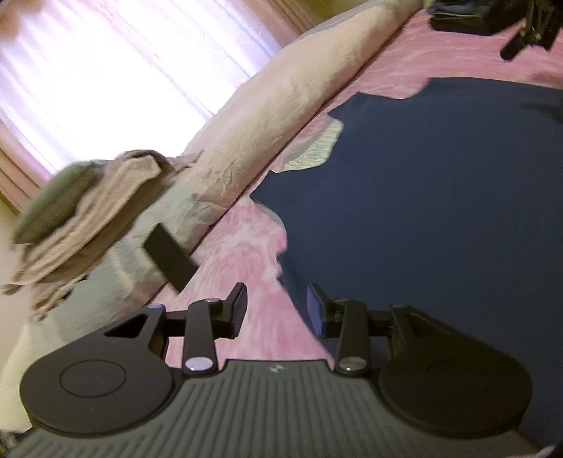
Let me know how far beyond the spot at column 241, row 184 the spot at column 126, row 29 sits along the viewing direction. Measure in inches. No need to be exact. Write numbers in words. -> Twenty inches.
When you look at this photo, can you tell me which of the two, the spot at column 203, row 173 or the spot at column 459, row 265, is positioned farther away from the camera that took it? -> The spot at column 203, row 173.
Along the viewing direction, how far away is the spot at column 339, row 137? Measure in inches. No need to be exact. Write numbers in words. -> Seventeen inches.
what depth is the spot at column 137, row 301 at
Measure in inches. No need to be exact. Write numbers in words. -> Twenty inches.
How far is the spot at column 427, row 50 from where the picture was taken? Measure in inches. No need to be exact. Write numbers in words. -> Eighteen inches.
